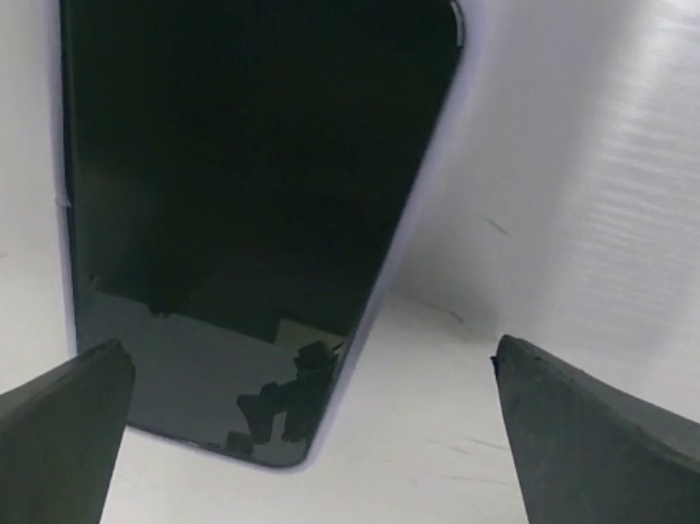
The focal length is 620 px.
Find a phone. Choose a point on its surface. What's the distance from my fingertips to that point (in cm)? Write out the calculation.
Where the fingertips would meet: at (314, 349), depth ≈ 14.9 cm
Phone: at (257, 70), depth ≈ 11.6 cm
Forward = object depth − fingertip depth = 11.6 − 14.9 = -3.3 cm
Right of the fingertips ≈ -1.0 cm
Down from the fingertips ≈ -5.6 cm
Straight-line distance = √(forward² + right² + down²) = √((-3.3)² + (-1.0)² + (-5.6)²) = 6.6 cm
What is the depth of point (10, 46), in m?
0.124
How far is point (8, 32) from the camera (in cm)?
12.2
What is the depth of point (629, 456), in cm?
8.5
